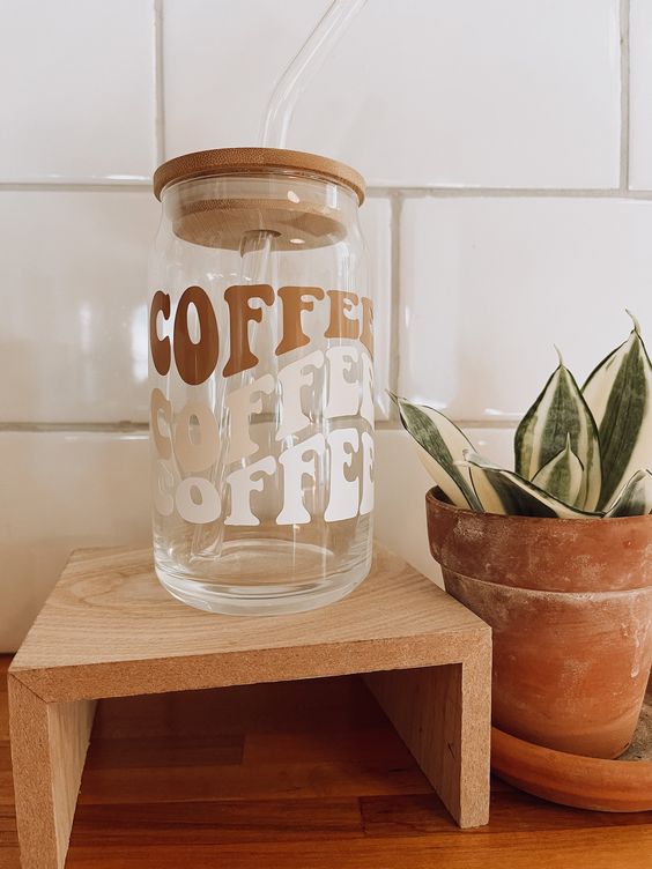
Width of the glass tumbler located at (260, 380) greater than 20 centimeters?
no
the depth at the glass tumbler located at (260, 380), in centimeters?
26.2
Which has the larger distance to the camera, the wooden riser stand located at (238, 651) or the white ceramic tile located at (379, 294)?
white ceramic tile
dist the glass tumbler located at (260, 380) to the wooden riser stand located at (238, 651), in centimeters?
8.4
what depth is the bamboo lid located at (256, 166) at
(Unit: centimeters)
25.4
